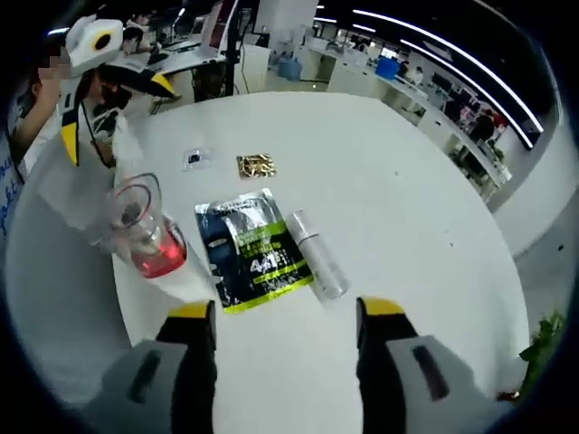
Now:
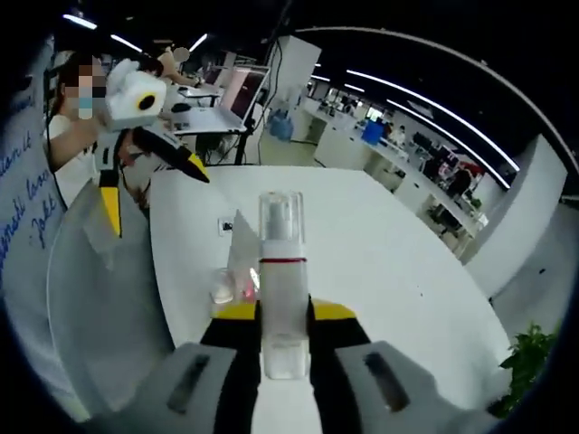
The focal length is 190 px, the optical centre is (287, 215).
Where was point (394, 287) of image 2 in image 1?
[419, 231]
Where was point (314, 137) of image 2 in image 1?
[324, 75]
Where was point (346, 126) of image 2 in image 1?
[357, 61]
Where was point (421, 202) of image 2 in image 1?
[444, 140]
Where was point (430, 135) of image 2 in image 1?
[449, 77]
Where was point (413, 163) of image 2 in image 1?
[433, 102]
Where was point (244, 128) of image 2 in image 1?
[223, 57]
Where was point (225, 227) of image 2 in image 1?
[191, 159]
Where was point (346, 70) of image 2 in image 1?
[353, 10]
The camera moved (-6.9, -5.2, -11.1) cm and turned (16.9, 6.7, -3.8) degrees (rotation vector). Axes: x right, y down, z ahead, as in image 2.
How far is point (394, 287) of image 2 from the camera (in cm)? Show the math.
Match in image 1: (419, 231)
Lens distortion: too large to triangulate
Depth by eye ≈ 42.9 cm
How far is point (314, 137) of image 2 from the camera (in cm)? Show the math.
Match in image 1: (324, 75)
Lens distortion: too large to triangulate
Depth by eye ≈ 368.5 cm
